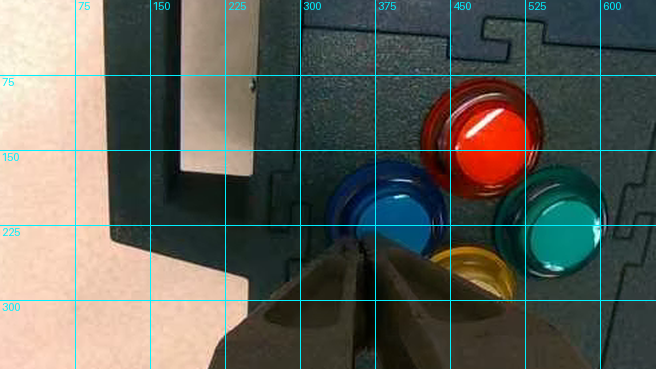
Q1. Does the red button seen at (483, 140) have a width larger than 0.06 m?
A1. no

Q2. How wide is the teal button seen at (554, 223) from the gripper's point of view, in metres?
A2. That'd be about 0.031 m.

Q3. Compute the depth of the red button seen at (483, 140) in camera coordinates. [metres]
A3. Estimated at 0.148 m.

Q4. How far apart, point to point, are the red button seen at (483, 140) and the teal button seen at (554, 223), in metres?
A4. About 0.032 m, straight-line.

